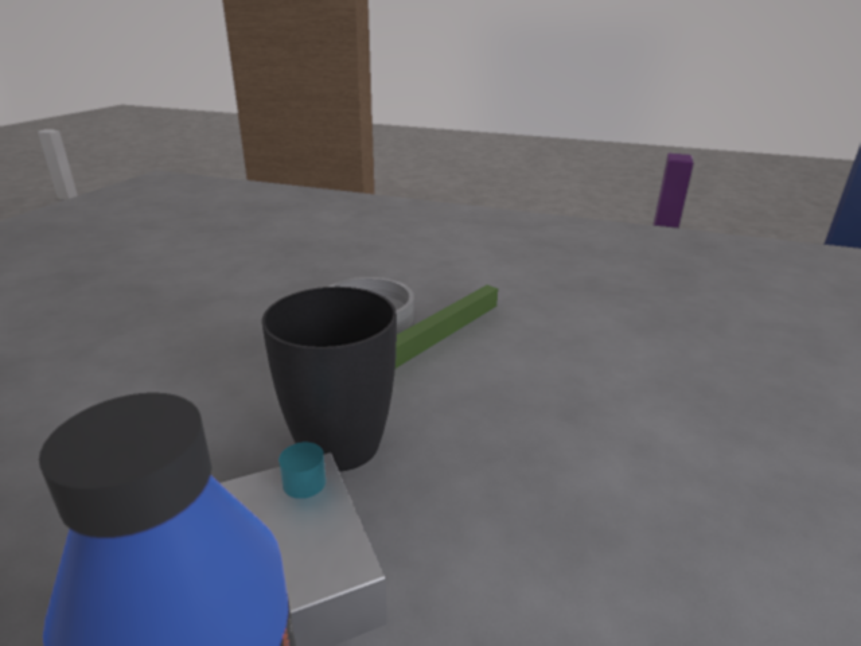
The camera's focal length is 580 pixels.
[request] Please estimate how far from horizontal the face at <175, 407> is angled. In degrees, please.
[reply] 0
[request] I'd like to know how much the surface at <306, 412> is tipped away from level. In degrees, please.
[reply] 83
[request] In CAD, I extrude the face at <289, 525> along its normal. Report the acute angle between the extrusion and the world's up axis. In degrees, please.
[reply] 0
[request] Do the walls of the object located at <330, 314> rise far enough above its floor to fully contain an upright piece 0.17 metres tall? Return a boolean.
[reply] False
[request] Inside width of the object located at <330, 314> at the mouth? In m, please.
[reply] 0.07
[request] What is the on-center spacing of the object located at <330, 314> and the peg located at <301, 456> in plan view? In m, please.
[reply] 0.06
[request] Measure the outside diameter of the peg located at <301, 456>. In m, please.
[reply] 0.02
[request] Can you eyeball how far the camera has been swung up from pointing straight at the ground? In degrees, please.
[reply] 61
